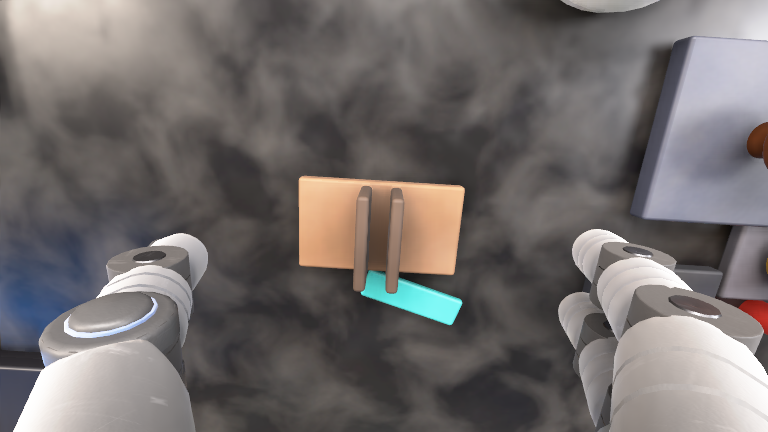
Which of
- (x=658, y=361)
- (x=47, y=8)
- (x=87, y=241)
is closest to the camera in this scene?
(x=658, y=361)

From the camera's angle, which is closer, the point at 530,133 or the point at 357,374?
the point at 530,133

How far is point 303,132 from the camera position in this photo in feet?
0.600

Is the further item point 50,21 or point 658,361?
point 50,21

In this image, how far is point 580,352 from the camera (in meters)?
0.130

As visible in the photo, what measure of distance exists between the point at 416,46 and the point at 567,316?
14.6 cm

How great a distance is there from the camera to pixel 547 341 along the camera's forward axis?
0.707 ft

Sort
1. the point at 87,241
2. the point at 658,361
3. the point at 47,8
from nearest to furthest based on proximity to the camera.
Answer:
the point at 658,361 < the point at 47,8 < the point at 87,241

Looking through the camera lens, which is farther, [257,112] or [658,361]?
[257,112]

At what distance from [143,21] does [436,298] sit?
0.213 meters

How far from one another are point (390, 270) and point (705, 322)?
0.111 m

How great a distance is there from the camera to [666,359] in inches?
2.45

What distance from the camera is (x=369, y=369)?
8.76 inches

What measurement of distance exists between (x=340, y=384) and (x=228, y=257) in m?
0.110

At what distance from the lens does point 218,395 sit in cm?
22.9

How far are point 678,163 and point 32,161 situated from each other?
0.346 m

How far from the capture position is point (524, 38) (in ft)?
0.557

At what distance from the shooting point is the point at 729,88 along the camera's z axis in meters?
0.164

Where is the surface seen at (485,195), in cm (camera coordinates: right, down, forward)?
(5.7, -1.2, 19.1)

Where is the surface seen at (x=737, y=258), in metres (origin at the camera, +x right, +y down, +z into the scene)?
(0.198, 0.024, 0.191)

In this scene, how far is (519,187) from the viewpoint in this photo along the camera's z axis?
19.0 cm

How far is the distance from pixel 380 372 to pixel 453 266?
0.294 feet

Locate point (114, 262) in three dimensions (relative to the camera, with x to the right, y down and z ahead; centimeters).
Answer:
(-9.2, 1.6, 11.6)
